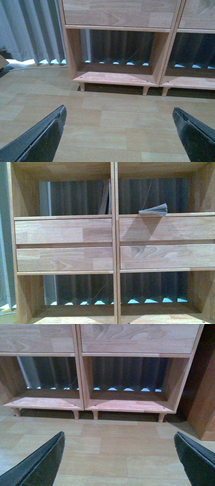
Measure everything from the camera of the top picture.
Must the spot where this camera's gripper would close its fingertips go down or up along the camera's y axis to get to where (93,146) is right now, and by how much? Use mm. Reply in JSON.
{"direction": "down", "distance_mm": 284}

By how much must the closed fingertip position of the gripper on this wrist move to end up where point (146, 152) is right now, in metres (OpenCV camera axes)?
(0.177, 0.303, 0.522)

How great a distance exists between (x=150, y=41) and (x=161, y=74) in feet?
1.11

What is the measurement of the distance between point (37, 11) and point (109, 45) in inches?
23.78

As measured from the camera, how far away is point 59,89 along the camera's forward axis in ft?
3.27

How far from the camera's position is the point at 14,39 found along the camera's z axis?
116.5 cm

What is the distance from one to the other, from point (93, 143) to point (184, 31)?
73.1 centimetres

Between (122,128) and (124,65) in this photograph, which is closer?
(122,128)

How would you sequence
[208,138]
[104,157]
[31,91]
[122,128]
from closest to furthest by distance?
[208,138] → [104,157] → [122,128] → [31,91]

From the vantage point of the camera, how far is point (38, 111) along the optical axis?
827 mm

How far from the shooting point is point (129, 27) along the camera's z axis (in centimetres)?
69.1

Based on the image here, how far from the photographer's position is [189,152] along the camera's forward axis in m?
0.09

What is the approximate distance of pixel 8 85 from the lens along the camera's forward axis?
102.5 centimetres

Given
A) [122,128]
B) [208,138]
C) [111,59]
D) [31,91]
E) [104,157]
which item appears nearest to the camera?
[208,138]

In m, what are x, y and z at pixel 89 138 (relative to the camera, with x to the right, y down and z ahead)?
(-0.089, 0.283, 0.682)

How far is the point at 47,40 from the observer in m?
1.17

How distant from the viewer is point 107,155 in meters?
0.61

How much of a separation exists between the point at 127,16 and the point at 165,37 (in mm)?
249

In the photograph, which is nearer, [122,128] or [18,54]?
[122,128]

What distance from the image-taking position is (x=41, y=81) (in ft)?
3.51

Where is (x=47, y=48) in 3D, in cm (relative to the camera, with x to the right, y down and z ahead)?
(-53.6, -30.7, 120.3)

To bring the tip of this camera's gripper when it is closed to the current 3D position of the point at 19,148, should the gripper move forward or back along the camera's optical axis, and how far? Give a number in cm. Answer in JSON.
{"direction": "back", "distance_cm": 4.1}

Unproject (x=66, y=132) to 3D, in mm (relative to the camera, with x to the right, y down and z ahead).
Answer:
(-215, 263, 706)

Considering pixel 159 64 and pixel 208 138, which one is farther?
pixel 159 64

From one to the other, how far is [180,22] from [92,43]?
65.0cm

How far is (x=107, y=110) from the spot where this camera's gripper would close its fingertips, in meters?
0.76

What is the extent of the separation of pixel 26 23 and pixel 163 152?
129.7 centimetres
